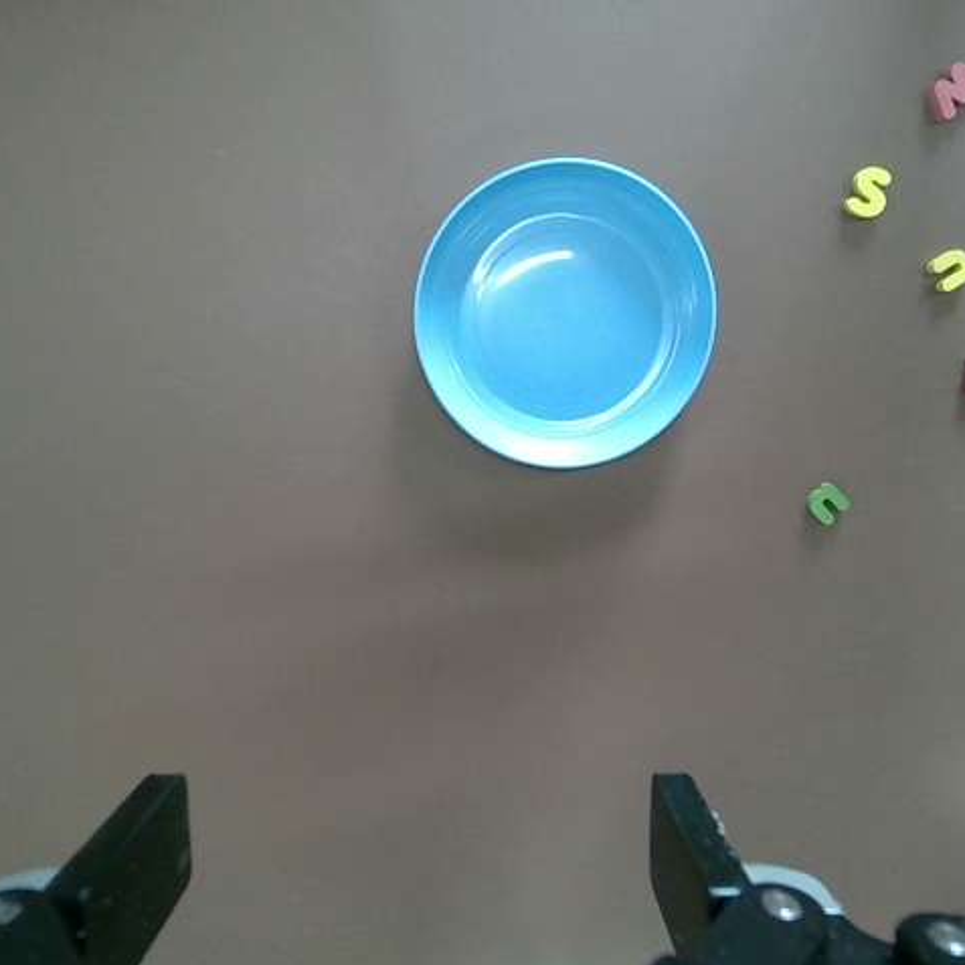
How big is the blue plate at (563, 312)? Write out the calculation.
Actual span: about 19.8 cm
Edges: (565, 158), (565, 468)
Span in pixels = 468 - 158 = 310 px
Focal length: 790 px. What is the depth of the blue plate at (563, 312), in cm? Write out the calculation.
Depth = focal length * actual span / span in pixels = 790 * 19.8 / 310 = 50.5 cm
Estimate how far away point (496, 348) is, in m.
0.529
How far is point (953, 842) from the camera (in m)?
0.611
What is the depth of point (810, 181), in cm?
51.9
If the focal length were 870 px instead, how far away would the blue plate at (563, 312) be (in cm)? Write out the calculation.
Depth = focal length * actual span / span in pixels = 870 * 19.8 / 310 = 55.6 cm
